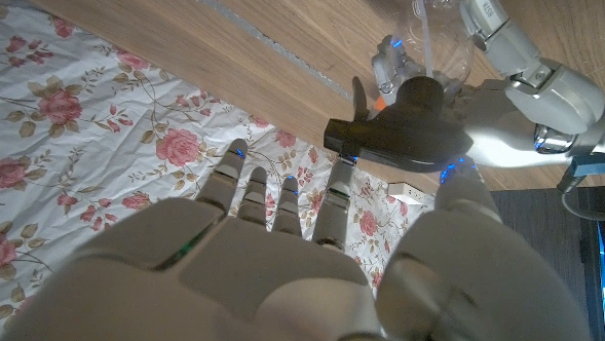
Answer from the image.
Please compare the point at (561, 3) and the point at (74, 80) and say which is nearer to the camera.
=> the point at (561, 3)
camera to the point at (154, 99) distance pls
Roughly is fine.
=> 519 millimetres
What is the depth value of the point at (58, 205)? Roughly is fine.
=> 423 millimetres
Please determine whether the point at (158, 131) is closer to the camera than the point at (372, 272). Write 1 for yes and 0 for no.
=> 1
the depth at the point at (72, 144)? Roughly is fine.
=> 445 millimetres
How far from the point at (74, 80) is the point at (561, 3)? Roughly is fine.
=> 728 millimetres
